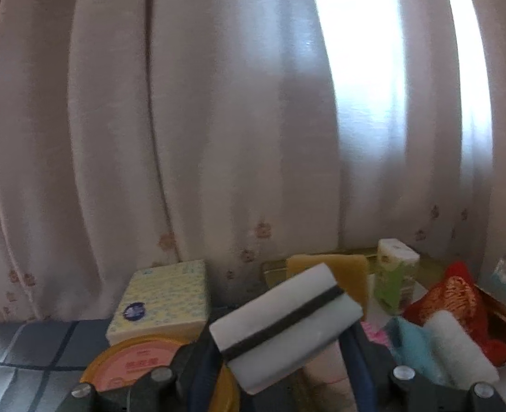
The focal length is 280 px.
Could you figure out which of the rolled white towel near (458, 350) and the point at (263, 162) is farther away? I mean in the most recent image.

The point at (263, 162).

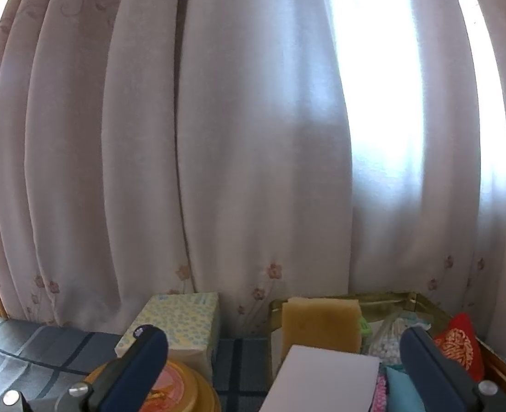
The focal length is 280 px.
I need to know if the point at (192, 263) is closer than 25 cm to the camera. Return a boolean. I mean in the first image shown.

False

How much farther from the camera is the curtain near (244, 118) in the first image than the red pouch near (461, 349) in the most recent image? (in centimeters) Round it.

10 cm.

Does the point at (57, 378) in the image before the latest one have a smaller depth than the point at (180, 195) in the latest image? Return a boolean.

True

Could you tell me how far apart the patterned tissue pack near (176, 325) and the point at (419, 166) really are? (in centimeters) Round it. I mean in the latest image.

32 cm.

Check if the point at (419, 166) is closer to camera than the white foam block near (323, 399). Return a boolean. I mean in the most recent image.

False

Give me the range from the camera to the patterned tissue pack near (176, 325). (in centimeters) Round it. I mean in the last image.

25 cm.

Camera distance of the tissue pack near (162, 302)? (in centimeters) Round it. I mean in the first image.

24 cm.

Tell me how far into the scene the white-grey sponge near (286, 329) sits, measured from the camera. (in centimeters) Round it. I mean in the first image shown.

9 cm.

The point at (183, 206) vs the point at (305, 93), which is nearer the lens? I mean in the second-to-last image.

The point at (305, 93).

